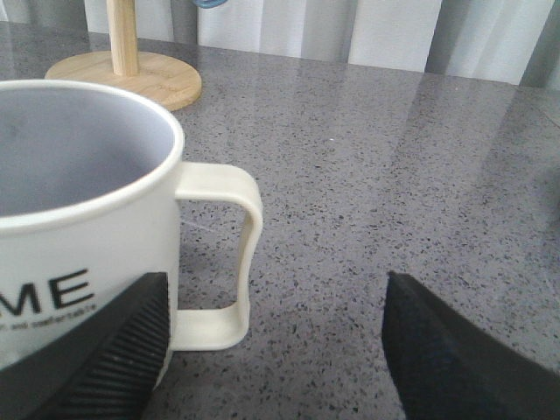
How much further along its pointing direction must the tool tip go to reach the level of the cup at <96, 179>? Roughly 6.4 centimetres ahead of the tips.
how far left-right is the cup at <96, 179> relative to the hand Best guess: 7.3 centimetres to the left.
